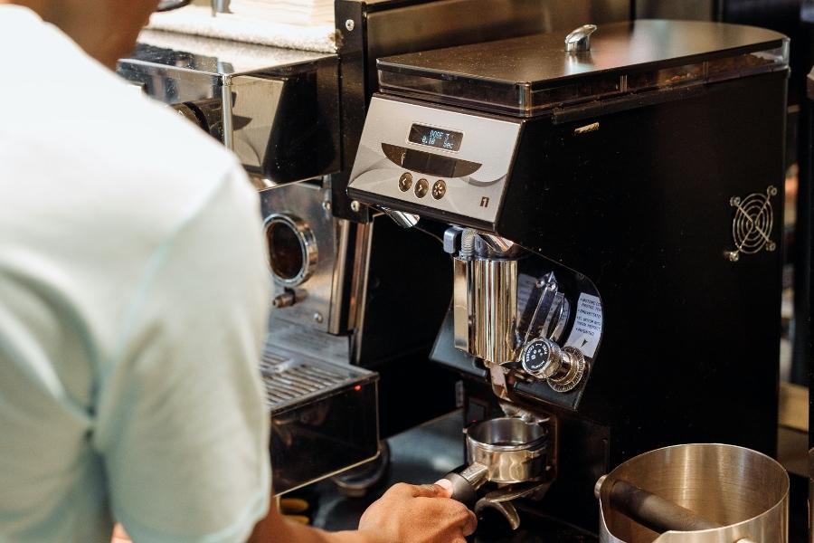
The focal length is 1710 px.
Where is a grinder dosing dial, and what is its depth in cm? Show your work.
Location: (553, 363)
Edge pixels: (522, 349), (582, 376)
Span in the image = √((582 − 522)² + (376 − 349)²) = 66 px
Real span ≈ 5.7 cm
Depth = focal length × real span ÷ span in the image = 1710 × 5.7 ÷ 66 = 147.7 cm
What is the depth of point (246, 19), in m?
1.685
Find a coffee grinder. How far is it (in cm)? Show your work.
Location: (594, 244)
Edge pixels: (580, 27), (594, 530)
Span in the image = √((594 − 580)² + (530 − 27)²) = 503 px
Real span ≈ 44.2 cm
Depth = focal length × real span ÷ span in the image = 1710 × 44.2 ÷ 503 = 150.3 cm
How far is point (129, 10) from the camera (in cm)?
111.9
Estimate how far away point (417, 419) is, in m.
1.803
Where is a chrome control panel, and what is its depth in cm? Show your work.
Location: (434, 159)
Edge pixels: (356, 154), (510, 166)
Span in the image = √((510 − 356)² + (166 − 154)²) = 154 px
Real span ≈ 13.0 cm
Depth = focal length × real span ÷ span in the image = 1710 × 13.0 ÷ 154 = 144.4 cm
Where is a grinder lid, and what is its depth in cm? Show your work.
Location: (583, 71)
Edge pixels: (381, 85), (786, 45)
Span in the image = √((786 − 381)² + (85 − 45)²) = 407 px
Real span ≈ 35.4 cm
Depth = focal length × real span ÷ span in the image = 1710 × 35.4 ÷ 407 = 148.7 cm
